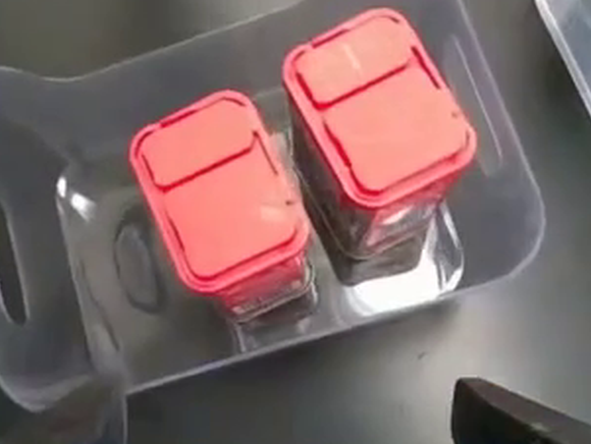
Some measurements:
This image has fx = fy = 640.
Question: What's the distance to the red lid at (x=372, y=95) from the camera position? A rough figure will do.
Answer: About 23 cm

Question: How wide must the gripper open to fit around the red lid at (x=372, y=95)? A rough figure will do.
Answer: About 5 cm

